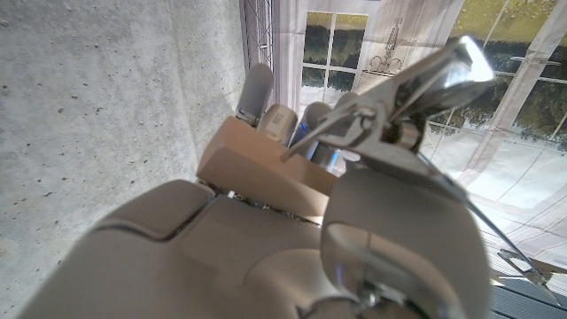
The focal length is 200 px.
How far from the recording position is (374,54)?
0.541 m

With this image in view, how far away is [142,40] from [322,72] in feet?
1.542

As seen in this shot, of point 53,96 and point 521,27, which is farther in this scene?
point 521,27

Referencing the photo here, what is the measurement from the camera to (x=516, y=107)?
457mm

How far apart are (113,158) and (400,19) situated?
0.744m

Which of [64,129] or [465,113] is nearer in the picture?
[64,129]

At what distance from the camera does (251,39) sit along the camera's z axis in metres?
0.618

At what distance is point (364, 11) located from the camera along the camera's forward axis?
50.5 centimetres

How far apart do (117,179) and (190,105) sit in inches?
11.02

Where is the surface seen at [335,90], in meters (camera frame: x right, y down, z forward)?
(0.156, -0.226, 0.637)

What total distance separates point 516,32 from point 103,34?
833 millimetres

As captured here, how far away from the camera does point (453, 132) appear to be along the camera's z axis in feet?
1.708

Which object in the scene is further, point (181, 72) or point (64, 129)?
point (181, 72)

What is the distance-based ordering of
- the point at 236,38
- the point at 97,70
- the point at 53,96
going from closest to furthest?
the point at 53,96, the point at 97,70, the point at 236,38

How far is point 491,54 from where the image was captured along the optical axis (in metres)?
0.448

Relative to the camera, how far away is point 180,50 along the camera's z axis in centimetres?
53.3

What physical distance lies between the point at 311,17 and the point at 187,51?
1.184ft

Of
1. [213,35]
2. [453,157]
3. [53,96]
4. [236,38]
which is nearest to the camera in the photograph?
[53,96]

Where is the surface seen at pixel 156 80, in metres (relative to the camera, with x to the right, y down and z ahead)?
(-0.326, -0.199, 0.492)

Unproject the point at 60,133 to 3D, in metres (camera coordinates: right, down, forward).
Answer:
(-0.399, -0.054, 0.348)

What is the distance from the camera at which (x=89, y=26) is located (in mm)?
346

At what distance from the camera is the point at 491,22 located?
427mm

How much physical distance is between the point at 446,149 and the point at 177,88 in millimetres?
764
